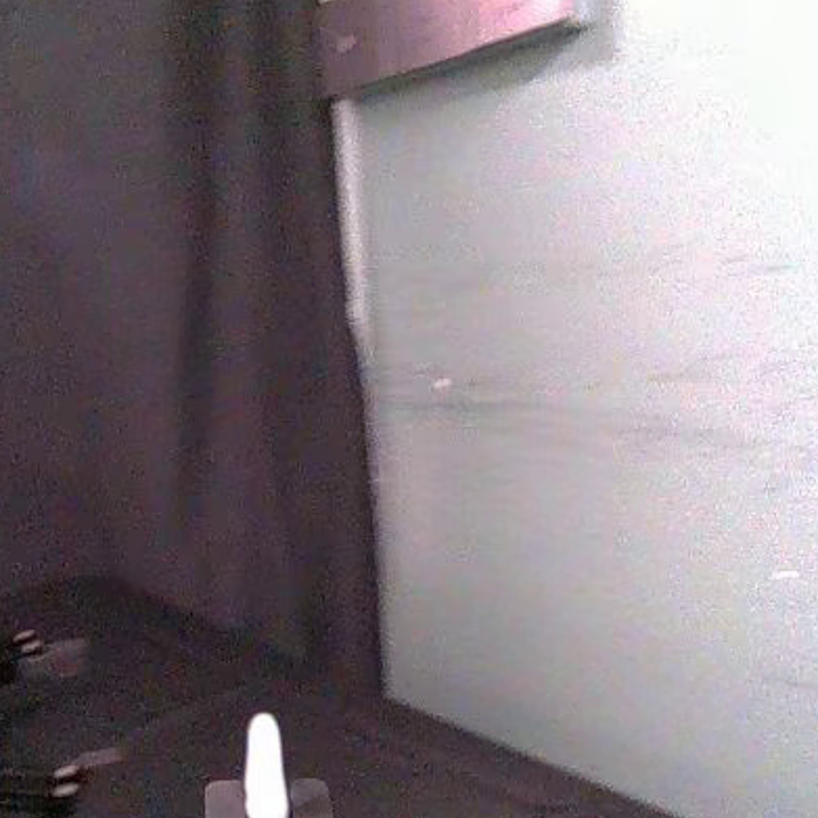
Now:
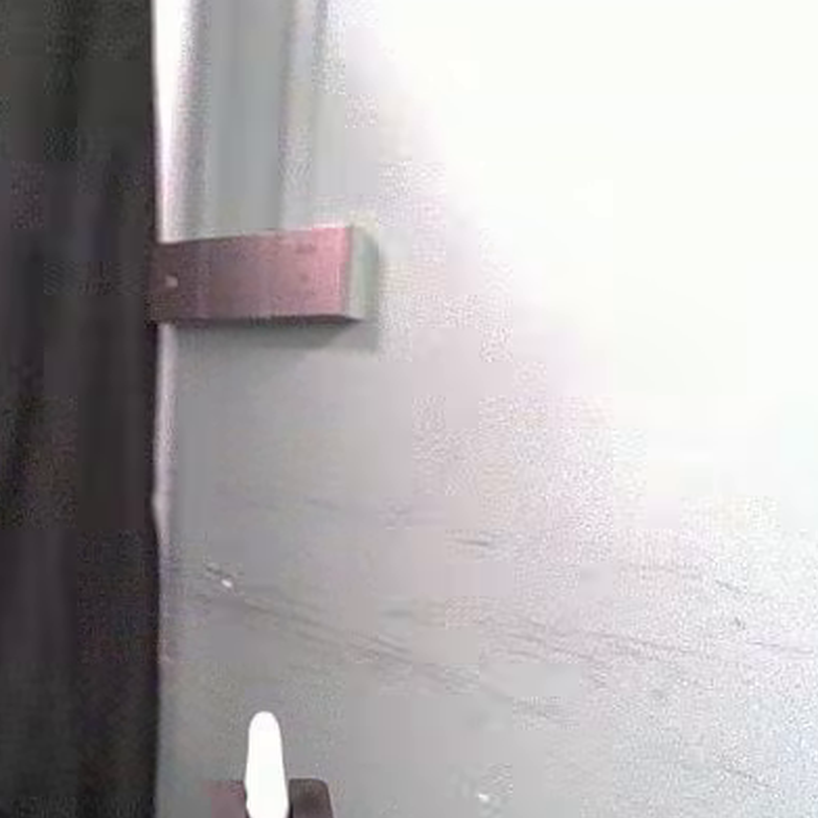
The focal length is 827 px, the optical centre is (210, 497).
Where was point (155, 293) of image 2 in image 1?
[328, 64]
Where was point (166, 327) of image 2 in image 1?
[343, 103]
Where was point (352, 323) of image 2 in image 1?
[579, 31]
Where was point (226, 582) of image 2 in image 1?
[440, 382]
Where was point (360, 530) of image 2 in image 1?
[605, 287]
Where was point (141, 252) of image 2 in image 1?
[306, 21]
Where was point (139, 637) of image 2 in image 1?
[349, 455]
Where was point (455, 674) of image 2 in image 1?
[742, 436]
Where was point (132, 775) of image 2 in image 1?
[357, 601]
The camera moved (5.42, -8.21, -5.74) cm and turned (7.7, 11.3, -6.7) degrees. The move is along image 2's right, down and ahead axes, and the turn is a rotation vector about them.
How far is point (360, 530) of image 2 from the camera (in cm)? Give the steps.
Match in image 1: (605, 287)
Lens distortion: small
Without the rotation = (605, 287) rotated by (-7.7, -11.3, 6.7) degrees = (427, 446)
Parallax in y = 446 − 530 = -84 px
Pixels from centre = 446 − 497 = -51 px
Depth = (focal length × move down − pixels from centre × move ahead) / parallax = (827 × (-8.21) − (-51) × (-5.74)) / (-84) = (-6789.67 − 292.74) / (-84) = -7082.41 / (-84) = 84.3 cm
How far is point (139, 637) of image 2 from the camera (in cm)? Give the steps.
Match in image 1: (349, 455)
Lens distortion: small
Without the rotation = (349, 455) rotated by (-7.7, -11.3, 6.7) degrees = (182, 573)
Parallax in y = 573 − 637 = -64 px
Pixels from centre = 573 − 497 = 76 px
Depth = (focal length × move down − pixels from centre × move ahead) / parallax = (827 × (-8.21) − 76 × (-5.74)) / (-64) = (-6789.67 − (-436.24)) / (-64) = -6353.43 / (-64) = 99.3 cm
